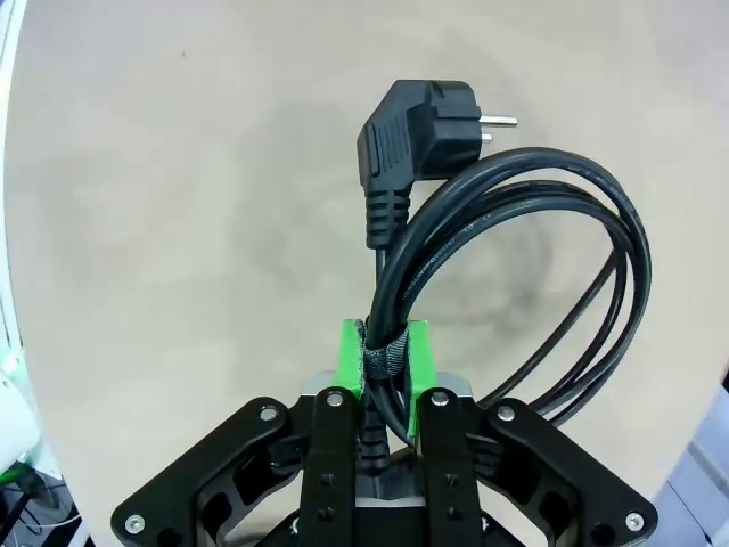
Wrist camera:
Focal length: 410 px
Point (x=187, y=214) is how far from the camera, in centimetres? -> about 21.2 cm
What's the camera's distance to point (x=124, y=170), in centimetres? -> about 20.3 cm
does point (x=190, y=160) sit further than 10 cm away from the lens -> yes
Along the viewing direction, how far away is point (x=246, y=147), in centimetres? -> about 20.2 cm
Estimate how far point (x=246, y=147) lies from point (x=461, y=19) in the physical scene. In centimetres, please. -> about 13.3 cm
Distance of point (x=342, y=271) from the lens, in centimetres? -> about 22.5 cm
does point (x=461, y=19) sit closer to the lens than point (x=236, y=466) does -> no
